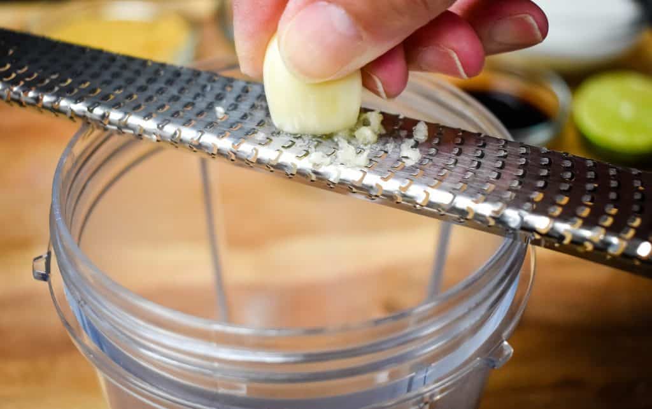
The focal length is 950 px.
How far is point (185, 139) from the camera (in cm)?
20.9
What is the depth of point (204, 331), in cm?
19.4
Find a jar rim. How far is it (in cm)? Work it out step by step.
Location: (239, 353)
Edges: (56, 304), (516, 317)
Span in the image = sqrt((516 - 56)^2 + (317 - 304)^2) = 460 px
Physical span ≈ 9.7 cm
Distance = focal length * physical span / span in the image = 950 * 9.7 / 460 = 20.0 cm
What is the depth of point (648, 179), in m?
0.197
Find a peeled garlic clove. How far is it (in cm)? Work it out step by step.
Location: (309, 99)
Edges: (264, 81), (356, 117)
Span in the image = sqrt((356 - 264)^2 + (117 - 81)^2) = 99 px
Physical span ≈ 2.2 cm
Distance = focal length * physical span / span in the image = 950 * 2.2 / 99 = 21.1 cm
